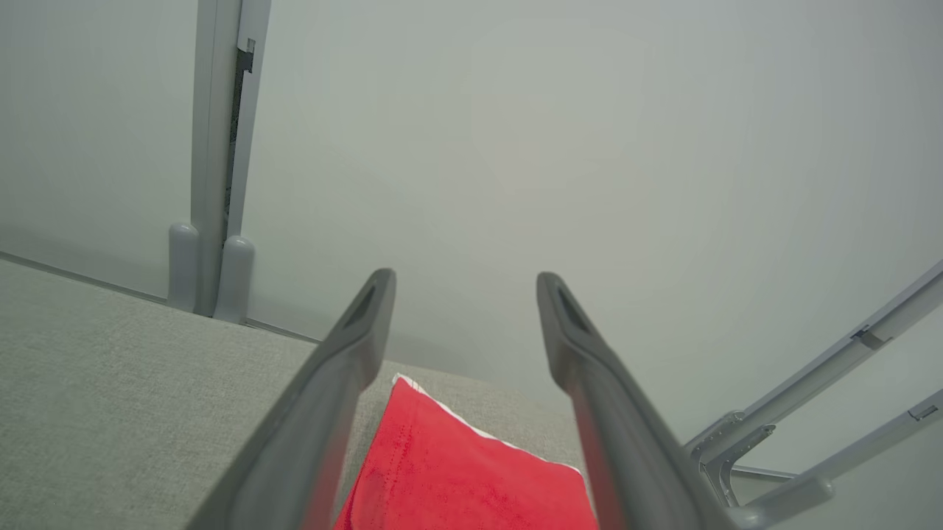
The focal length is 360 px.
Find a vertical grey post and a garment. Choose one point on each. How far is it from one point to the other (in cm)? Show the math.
Vertical grey post: pixel (204, 182), depth ≈ 44.1 cm
Garment: pixel (443, 479), depth ≈ 19.2 cm
Offset in the image plane ≈ 38.2 cm
Depth offset = 44.1 - 19.2 = 24.9 cm
Distance = √(offset in the image plane² + depth offset²) = √(38.2² + 24.9²) = 45.6 cm
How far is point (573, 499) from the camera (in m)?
0.237
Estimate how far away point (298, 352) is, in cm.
27.1
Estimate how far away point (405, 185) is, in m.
0.457
